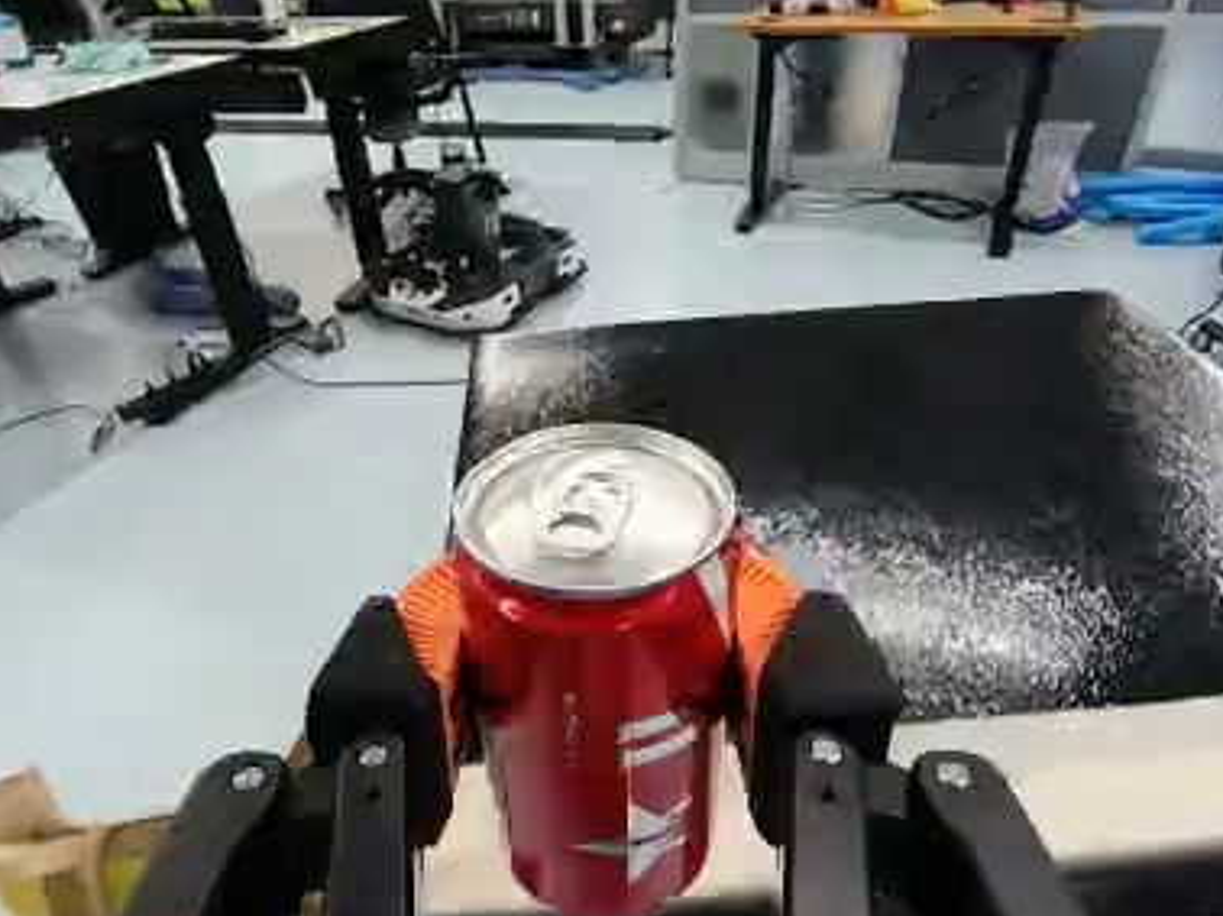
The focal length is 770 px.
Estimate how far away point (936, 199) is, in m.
2.990
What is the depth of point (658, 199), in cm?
325.3
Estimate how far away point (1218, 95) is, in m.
2.648
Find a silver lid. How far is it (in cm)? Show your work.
Pixel: (603, 509)
Edge pixels: (454, 511), (732, 511)
Apparent size = 732 − 454 = 278 px
True size ≈ 5.2 cm
Depth = focal length × true size ÷ apparent size = 770 × 5.2 ÷ 278 = 14.4 cm
